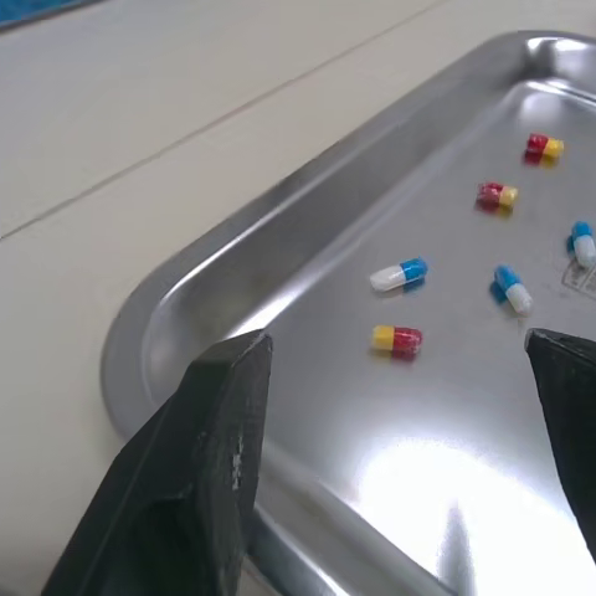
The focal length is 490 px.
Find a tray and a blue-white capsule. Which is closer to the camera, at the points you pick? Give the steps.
Tray: pixel (410, 483), depth ≈ 13.8 cm
Blue-white capsule: pixel (517, 294), depth ≈ 17.6 cm
Comparison: 13.8 < 17.6
Answer: tray
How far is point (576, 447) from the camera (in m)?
0.082
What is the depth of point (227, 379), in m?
0.076
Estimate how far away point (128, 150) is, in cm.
23.9
